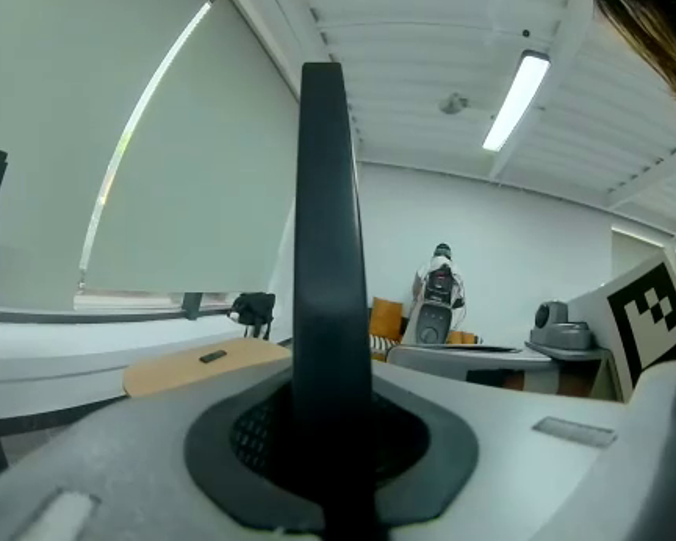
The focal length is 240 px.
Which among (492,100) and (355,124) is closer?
(492,100)

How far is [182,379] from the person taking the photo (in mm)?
797

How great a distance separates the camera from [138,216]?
0.948 meters

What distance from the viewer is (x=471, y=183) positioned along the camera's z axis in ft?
9.828

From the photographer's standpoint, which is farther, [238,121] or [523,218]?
[523,218]

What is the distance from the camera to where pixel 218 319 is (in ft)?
5.821

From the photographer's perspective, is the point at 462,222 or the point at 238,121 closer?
the point at 238,121

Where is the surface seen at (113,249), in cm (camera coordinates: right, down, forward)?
(-108.8, -7.4, 86.4)

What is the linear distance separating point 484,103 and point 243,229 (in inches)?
99.10

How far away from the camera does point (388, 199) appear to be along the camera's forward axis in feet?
10.670

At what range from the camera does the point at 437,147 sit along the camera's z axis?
9.038ft

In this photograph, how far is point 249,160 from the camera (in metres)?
1.609

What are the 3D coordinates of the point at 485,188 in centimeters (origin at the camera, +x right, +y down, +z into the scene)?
(210.3, -110.4, 294.4)

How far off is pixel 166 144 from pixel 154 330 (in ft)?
3.530

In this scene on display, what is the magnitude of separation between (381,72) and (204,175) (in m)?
1.846

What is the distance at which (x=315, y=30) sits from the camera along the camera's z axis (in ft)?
4.438

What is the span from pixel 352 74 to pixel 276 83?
80.6cm

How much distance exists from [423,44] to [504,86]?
81.6cm

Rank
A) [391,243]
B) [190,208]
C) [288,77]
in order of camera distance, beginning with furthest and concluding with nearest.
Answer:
[391,243] > [288,77] > [190,208]

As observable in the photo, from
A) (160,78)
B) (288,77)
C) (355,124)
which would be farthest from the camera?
(355,124)

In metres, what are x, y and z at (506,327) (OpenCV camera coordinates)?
(2.170, 0.776, 2.748)

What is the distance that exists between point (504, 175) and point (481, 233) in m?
0.877

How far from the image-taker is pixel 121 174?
79.3 centimetres
